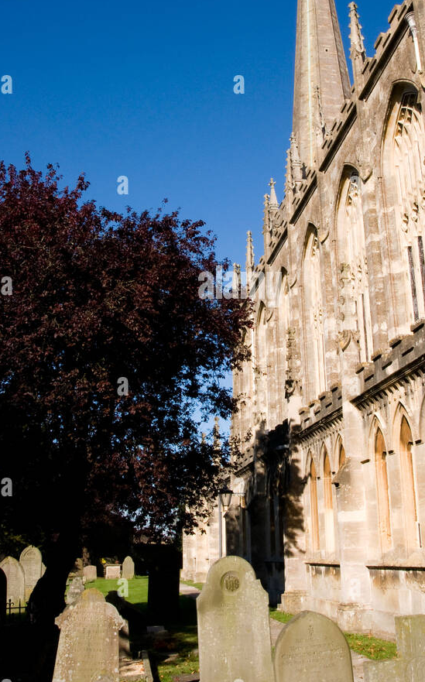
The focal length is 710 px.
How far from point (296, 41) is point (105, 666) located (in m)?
40.3

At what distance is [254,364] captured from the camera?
39.5m

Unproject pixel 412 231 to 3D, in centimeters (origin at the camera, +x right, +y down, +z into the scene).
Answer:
(496, -273, 1743)

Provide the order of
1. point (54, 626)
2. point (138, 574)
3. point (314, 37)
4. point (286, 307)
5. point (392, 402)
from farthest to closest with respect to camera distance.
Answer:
point (138, 574)
point (314, 37)
point (286, 307)
point (392, 402)
point (54, 626)

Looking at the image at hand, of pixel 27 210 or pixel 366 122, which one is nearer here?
pixel 27 210

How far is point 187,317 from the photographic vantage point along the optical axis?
1618cm

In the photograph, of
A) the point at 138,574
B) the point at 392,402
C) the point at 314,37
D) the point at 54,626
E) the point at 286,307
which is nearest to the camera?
the point at 54,626

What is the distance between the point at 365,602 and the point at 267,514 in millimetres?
13868

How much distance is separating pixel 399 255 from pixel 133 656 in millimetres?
11090

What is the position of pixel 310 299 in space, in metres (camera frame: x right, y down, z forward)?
(3.77, -1.62, 27.31)

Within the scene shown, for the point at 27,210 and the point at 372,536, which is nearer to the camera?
the point at 27,210

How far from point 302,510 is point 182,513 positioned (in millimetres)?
9300

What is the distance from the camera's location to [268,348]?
34.9 meters

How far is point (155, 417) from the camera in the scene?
54.4 ft

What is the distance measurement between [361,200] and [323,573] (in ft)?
37.0

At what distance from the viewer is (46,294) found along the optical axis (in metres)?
14.0

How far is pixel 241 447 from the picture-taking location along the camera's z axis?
1548 inches

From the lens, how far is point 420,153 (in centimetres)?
1711

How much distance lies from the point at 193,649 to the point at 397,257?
34.5ft

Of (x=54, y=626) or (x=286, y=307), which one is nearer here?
(x=54, y=626)

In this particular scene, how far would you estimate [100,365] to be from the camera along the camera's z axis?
1448 centimetres

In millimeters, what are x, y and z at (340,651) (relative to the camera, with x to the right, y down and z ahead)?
(1319, 3194, 7375)

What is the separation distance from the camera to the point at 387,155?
60.7 ft
